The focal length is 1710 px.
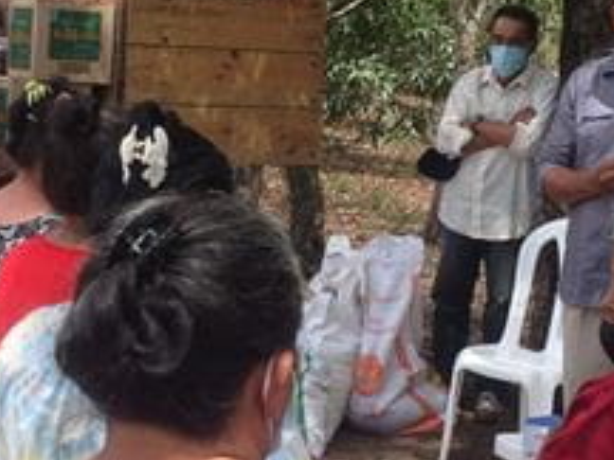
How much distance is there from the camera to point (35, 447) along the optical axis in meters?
2.50

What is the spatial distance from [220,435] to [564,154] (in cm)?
358

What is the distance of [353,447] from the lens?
21.7ft

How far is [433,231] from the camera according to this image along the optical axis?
422 inches

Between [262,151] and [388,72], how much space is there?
9.33 metres

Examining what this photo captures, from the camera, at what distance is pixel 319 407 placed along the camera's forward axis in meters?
6.44

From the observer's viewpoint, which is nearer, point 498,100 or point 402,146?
point 498,100

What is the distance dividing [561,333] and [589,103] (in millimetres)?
905

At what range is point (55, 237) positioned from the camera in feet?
11.5

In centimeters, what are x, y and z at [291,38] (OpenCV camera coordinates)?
(-6, -78, 691)

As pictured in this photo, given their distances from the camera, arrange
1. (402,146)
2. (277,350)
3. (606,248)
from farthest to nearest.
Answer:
(402,146) > (606,248) > (277,350)

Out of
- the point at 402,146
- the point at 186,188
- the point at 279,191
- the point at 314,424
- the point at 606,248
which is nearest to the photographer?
the point at 186,188

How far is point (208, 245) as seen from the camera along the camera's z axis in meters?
1.62

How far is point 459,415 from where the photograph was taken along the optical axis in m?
7.04

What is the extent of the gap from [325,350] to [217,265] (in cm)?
489

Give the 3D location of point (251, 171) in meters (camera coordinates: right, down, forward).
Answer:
(-0.25, -0.26, 7.74)

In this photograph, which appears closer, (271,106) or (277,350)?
(277,350)

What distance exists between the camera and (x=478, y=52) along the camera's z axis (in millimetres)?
13876

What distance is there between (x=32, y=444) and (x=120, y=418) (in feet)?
3.11

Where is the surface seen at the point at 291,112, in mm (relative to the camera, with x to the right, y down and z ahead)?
(-64, -479, 6942)

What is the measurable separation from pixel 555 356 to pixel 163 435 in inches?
186

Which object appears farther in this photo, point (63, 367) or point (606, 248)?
point (606, 248)

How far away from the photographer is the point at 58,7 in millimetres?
6525
